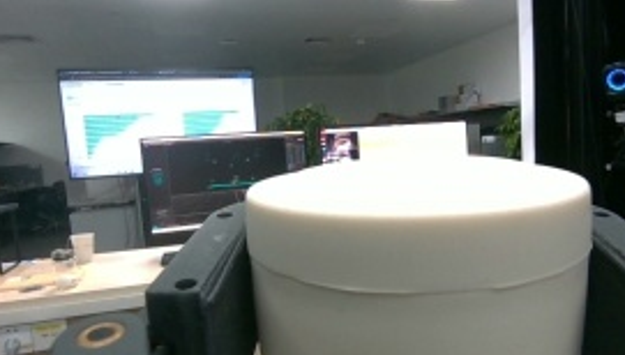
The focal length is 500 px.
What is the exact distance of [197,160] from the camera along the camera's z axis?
1.719 m

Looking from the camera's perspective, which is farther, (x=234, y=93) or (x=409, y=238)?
(x=234, y=93)

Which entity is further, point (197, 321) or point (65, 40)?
point (65, 40)

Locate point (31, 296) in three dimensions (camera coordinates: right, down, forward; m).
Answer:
(-0.696, 0.298, 1.317)

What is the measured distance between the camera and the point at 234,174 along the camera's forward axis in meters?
1.751

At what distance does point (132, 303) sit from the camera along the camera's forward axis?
133.7 centimetres

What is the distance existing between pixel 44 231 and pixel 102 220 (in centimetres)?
62.0

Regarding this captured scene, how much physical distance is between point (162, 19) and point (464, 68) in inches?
120.22

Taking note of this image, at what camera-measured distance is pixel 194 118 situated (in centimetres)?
400.1

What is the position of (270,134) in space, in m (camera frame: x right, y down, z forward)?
(-0.139, -0.146, 1.773)

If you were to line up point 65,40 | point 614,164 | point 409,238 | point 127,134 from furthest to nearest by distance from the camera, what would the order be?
point 65,40 → point 127,134 → point 614,164 → point 409,238

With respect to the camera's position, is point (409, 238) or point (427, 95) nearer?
point (409, 238)

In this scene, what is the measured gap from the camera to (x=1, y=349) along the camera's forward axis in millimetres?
1296

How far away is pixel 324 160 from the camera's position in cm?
178.3

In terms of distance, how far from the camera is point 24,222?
4603 millimetres

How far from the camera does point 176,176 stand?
67.20 inches

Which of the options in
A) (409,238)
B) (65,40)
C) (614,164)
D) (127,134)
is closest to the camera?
(409,238)

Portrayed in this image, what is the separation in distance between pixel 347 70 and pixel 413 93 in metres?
0.860

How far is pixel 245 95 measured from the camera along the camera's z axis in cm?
441.4

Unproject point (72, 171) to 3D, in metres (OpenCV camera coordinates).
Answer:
(-1.716, -0.036, 3.829)

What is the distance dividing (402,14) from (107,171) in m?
2.799

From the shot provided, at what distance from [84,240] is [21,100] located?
4.605 m

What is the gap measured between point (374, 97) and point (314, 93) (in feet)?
2.467
